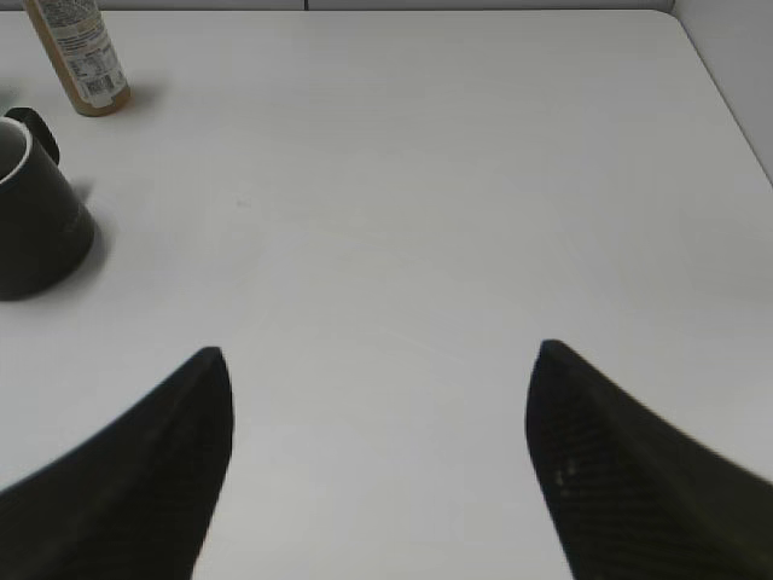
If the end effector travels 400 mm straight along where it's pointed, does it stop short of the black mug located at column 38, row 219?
No
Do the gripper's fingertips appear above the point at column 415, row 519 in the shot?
Yes
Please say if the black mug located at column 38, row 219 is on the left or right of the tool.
Left
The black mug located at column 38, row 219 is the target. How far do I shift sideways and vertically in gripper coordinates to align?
208 mm left / 52 mm down
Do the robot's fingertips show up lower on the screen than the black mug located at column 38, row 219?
Yes
